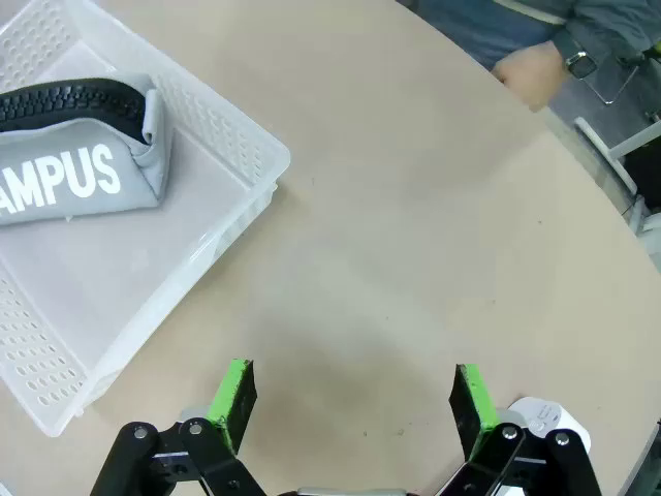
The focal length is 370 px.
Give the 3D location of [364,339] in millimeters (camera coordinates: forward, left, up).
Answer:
(257, -23, -59)

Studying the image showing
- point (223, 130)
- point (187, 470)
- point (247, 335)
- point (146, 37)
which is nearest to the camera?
point (187, 470)

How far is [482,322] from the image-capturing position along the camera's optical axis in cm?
26.9

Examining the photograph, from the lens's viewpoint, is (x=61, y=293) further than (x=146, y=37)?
No

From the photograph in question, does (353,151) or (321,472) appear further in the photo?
(353,151)

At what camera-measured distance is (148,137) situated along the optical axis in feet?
0.67

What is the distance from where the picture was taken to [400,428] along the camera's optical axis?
0.25 metres

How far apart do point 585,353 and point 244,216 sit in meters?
0.31

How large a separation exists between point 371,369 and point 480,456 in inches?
6.70

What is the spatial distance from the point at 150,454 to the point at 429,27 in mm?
392

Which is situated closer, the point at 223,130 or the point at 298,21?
the point at 223,130

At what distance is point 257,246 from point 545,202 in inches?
9.84

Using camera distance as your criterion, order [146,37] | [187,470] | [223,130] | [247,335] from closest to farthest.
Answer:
[187,470] → [223,130] → [247,335] → [146,37]

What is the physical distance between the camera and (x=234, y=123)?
0.638 ft

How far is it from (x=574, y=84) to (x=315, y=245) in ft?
6.27

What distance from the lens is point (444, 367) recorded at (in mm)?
260

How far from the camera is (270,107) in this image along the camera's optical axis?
0.912 feet

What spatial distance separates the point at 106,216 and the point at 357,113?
0.21 m

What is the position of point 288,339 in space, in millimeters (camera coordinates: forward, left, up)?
(251, 29, -58)

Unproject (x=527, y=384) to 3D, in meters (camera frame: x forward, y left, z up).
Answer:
(0.266, -0.161, -0.106)

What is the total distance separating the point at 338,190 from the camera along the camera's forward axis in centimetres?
27.3

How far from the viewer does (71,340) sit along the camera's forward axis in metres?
0.23

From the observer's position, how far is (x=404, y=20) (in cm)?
31.3
